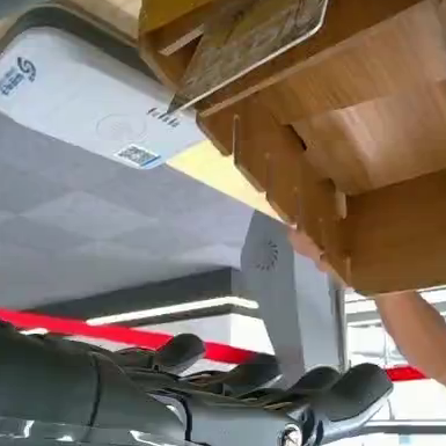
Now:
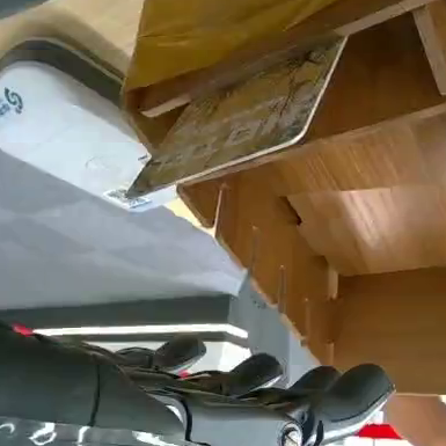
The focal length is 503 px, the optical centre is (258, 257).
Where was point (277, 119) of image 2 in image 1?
[294, 21]
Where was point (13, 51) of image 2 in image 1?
[21, 20]
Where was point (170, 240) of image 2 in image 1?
[166, 220]
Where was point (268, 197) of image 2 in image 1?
[274, 126]
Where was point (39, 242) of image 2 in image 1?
[36, 240]
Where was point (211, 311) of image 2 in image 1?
[215, 285]
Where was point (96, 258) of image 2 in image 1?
[95, 248]
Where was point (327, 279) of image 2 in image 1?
[336, 201]
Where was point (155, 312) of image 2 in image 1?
[160, 294]
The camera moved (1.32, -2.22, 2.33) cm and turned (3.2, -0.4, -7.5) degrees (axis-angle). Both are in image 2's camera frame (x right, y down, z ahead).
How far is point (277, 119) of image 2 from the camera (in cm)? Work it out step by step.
Same point in image 1: (294, 21)
Lens distortion: small
Corrected for the turn = (294, 21) rotated by (-3.2, 0.4, 7.5) degrees = (325, 61)
Shift in y = 61 - 119 = -58 px
Pixels from centre = 61 - 257 = -196 px
Depth = (focal length · move down - pixels from centre · move ahead) / shift = (503 · (-2.22) - (-196) · 2.33) / (-58) = (-1116.66 - (-456.68)) / (-58) = -659.98 / (-58) = 11.4 cm
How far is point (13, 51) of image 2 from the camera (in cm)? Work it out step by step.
Same point in image 1: (21, 20)
Lens distortion: small
Corrected for the turn = (21, 20) rotated by (-3.2, 0.4, 7.5) degrees = (61, 27)
Shift in x = 61 - 13 = 48 px
Pixels from centre = 61 - 258 = -197 px
Depth = (focal length · move right - pixels from centre · move ahead) / shift = (503 · 1.32 - (-197) · 2.33) / 48 = (663.96 - (-459.01)) / 48 = 1122.97 / 48 = 23.4 cm
